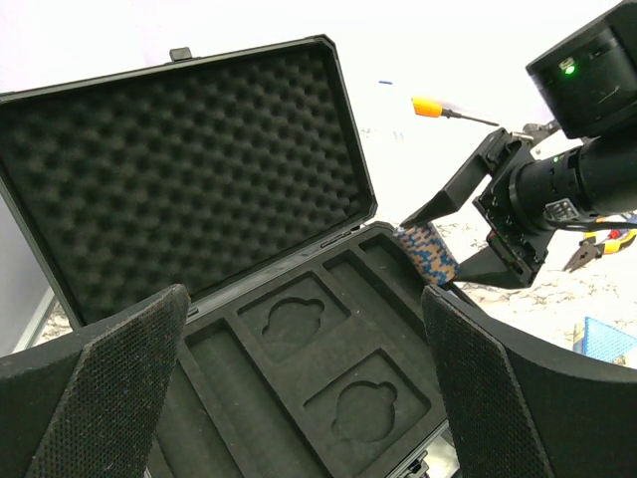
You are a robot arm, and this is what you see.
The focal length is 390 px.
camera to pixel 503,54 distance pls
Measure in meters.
0.680 meters
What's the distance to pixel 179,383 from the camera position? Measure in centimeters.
32.2 centimeters
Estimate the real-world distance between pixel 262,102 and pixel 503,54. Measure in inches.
20.1 inches
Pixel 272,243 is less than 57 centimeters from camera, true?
yes
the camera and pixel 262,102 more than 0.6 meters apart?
no
